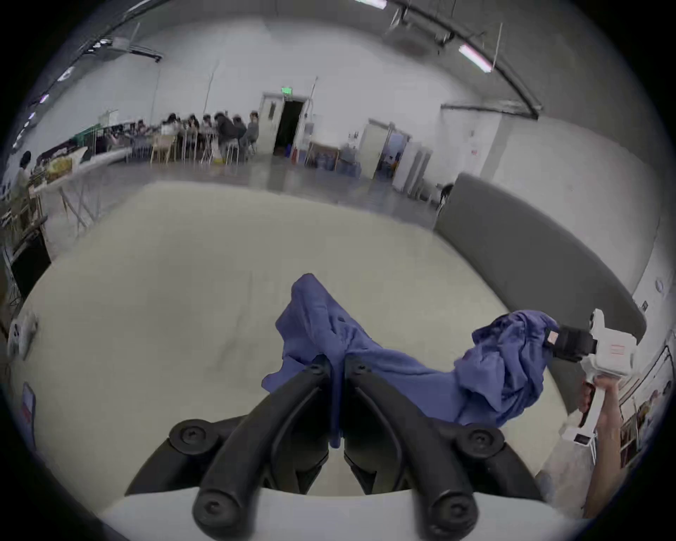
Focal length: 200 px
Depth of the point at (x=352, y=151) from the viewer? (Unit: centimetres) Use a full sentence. Relative to the camera, the point at (x=352, y=151) sits at a depth of 579.6 centimetres.
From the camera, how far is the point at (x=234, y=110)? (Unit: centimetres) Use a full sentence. The distance from the camera to the point at (x=234, y=110) is 450.7 centimetres.
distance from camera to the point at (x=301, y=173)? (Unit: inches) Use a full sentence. Seen from the camera, the point at (x=301, y=173) lies at a depth of 180.0 inches.
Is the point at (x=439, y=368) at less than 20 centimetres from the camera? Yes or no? No.
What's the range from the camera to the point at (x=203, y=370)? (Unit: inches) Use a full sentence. The distance between the lens and the point at (x=203, y=370) is 10.5 inches.
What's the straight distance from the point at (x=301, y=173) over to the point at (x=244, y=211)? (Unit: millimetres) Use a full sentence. The vector from the point at (x=301, y=173) to the point at (x=244, y=211) has a length of 4428 millimetres.
